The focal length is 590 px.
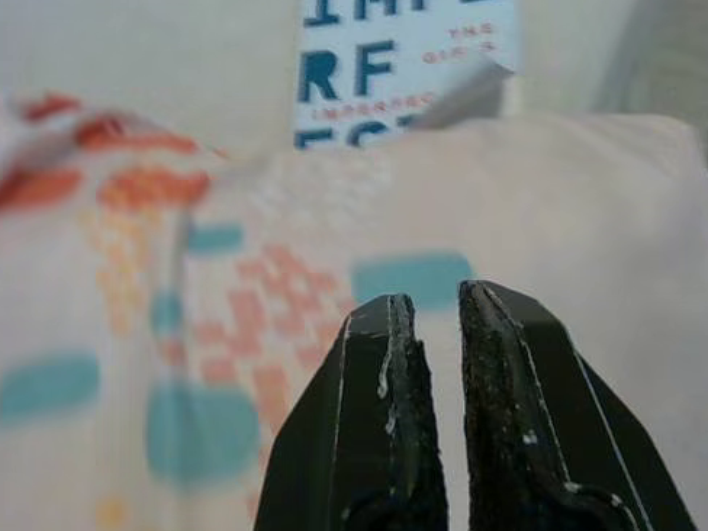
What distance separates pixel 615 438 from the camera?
65mm

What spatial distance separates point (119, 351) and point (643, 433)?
142mm

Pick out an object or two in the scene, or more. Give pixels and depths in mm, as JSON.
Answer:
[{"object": "white book", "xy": [404, 23], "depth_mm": 355}, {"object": "peach pillow", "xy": [245, 382], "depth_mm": 167}]

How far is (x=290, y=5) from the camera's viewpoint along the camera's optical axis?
1.273 feet

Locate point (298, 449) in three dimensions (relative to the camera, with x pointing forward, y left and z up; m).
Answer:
(0.069, 0.006, -0.021)

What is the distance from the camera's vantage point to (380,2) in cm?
36.5

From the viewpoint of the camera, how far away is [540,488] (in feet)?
0.20

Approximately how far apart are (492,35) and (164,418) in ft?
0.92

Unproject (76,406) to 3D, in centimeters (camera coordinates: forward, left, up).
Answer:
(15.9, 7.3, -3.7)

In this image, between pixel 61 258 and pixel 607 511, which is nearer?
pixel 607 511

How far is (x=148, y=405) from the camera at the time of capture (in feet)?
0.53

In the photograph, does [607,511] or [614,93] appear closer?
[607,511]

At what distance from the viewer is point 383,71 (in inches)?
13.64

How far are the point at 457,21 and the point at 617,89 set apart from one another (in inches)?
4.37

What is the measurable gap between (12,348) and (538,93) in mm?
296

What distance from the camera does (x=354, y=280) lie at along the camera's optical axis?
0.632 feet

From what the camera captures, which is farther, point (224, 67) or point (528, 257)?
point (224, 67)

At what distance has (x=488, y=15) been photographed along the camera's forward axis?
13.47 inches
